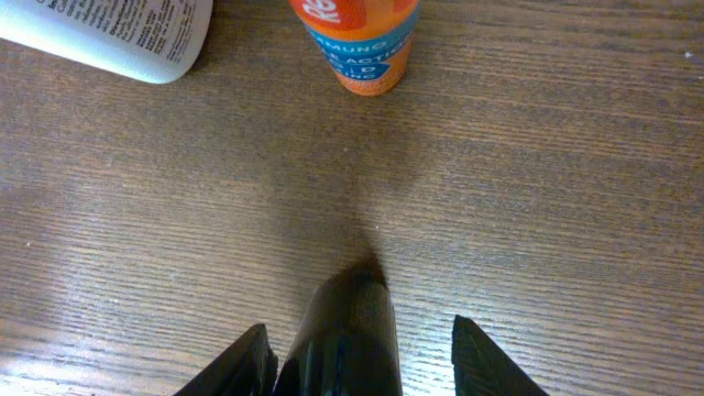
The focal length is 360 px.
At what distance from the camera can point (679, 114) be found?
0.408 feet

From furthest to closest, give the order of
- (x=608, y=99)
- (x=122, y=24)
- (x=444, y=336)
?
(x=444, y=336) → (x=608, y=99) → (x=122, y=24)

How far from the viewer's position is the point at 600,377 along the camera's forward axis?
0.143 metres

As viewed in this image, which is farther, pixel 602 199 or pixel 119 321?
pixel 119 321

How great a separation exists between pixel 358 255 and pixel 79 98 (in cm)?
13.1

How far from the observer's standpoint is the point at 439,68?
130 mm

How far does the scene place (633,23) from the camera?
0.397 ft

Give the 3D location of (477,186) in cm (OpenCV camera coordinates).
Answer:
(4.9, -0.4, 13.5)

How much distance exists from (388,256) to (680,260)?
0.356 feet

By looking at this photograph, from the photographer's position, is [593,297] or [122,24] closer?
[122,24]

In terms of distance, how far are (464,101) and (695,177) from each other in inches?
3.42

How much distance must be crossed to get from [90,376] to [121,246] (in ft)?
0.227

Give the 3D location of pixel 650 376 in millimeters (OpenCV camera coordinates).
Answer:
(120, 72, 141)

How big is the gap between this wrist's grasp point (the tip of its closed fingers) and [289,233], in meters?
0.060

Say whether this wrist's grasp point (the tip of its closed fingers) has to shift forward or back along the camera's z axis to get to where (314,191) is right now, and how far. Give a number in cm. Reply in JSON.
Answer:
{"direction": "forward", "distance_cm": 4.7}

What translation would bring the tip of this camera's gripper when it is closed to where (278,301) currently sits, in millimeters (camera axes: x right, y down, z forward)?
(-30, 10, 57)

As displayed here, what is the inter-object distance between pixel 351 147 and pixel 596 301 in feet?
0.371

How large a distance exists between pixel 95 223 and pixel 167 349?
0.212 ft

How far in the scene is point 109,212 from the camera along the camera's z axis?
0.153 meters

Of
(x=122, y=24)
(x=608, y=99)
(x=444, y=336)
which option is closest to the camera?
(x=122, y=24)

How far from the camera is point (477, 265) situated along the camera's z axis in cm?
14.0

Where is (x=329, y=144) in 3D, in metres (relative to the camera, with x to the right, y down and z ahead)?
(-0.007, -0.020, 0.138)

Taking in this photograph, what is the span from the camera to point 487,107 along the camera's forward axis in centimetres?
13.0

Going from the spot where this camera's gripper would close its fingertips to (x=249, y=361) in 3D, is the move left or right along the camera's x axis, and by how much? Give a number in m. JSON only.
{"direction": "left", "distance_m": 0.019}

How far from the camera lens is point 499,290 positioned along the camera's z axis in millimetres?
141

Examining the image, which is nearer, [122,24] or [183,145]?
[122,24]

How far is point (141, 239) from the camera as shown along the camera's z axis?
0.153 metres
